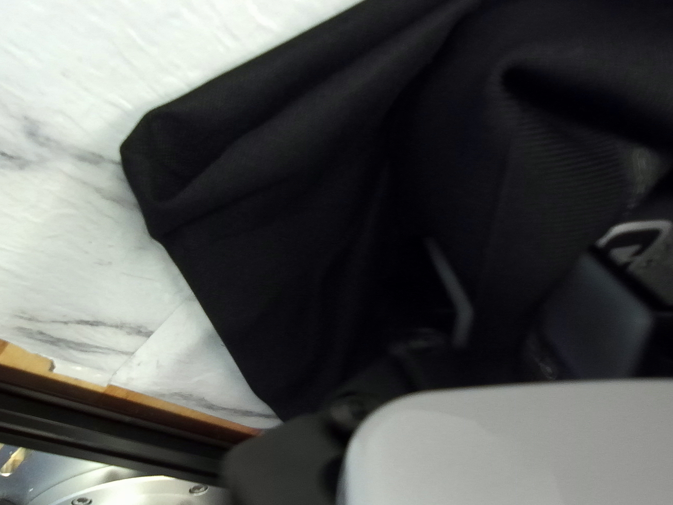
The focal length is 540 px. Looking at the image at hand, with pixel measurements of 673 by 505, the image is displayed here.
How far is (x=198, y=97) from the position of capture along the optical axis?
14.3 centimetres

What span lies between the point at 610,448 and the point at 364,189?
0.11 m

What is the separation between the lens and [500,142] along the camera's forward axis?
0.407 ft

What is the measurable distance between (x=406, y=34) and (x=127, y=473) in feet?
0.74

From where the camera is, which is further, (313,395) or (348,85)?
(313,395)

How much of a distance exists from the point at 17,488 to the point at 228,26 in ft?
0.75

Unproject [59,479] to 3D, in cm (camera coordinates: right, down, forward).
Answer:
(-13.1, 10.7, 24.1)

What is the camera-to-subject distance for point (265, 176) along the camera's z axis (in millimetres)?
154

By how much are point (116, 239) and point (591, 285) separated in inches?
5.37

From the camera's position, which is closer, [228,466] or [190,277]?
[228,466]

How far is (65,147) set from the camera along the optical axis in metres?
0.14

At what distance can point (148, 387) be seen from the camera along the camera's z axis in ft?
0.71

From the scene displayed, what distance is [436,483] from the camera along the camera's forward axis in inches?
2.73

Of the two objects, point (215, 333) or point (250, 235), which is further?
point (215, 333)

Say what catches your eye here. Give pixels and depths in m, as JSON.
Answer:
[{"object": "t-shirt", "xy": [279, 229], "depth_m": 0.173}]

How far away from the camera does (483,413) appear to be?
7.8 centimetres

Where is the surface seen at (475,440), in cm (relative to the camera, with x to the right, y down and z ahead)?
(1.8, 2.5, 7.4)

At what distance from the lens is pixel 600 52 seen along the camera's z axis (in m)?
0.12
